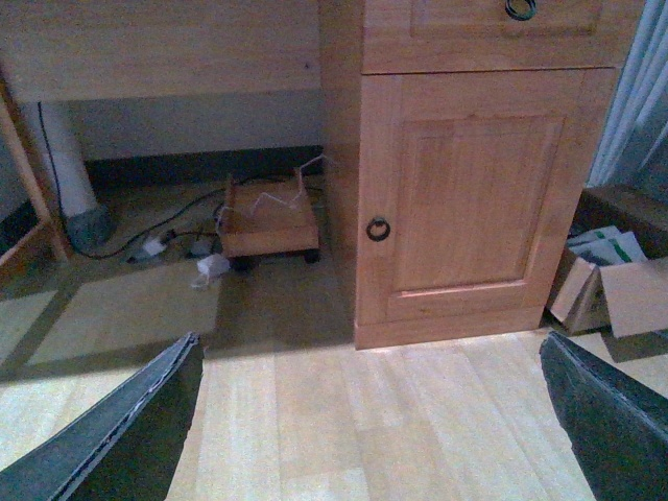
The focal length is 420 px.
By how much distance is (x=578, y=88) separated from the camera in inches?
25.58

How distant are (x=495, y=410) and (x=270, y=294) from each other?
575 millimetres

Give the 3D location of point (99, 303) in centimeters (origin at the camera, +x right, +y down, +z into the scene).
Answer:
(-59.0, 12.0, 103.7)

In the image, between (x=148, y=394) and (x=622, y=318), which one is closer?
(x=148, y=394)

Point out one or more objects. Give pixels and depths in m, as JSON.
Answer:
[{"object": "cabinet door", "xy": [470, 199], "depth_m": 0.724}]

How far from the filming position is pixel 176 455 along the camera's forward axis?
0.09 m

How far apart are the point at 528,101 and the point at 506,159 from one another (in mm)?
94

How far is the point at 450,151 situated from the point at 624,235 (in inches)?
16.96

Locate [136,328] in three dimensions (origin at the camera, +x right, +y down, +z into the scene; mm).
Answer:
(-455, 167, 951)

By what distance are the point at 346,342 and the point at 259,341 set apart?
0.19m

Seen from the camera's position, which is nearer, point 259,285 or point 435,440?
point 435,440

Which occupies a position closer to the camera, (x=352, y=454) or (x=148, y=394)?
(x=148, y=394)

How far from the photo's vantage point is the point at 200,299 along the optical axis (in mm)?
1041

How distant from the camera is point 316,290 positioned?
1.06 metres

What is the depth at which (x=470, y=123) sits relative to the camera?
25.85 inches

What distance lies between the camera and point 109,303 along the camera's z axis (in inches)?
40.81

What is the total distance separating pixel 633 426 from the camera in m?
0.07

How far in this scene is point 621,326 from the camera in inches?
31.82
